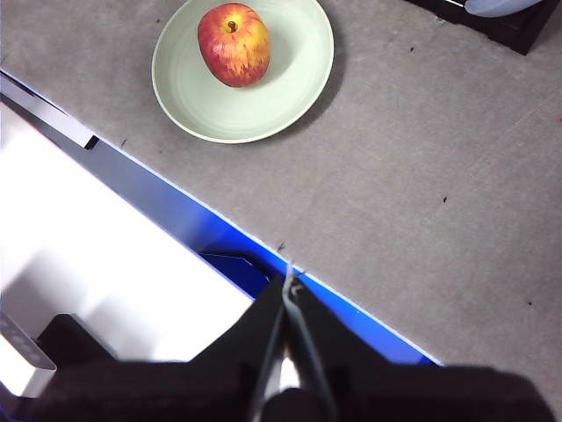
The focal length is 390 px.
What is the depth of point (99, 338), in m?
0.396
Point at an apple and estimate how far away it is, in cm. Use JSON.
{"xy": [233, 37], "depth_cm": 37.3}
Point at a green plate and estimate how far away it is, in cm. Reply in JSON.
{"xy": [215, 112], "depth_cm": 43.2}
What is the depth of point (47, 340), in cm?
40.0
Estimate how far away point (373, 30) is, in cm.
43.0
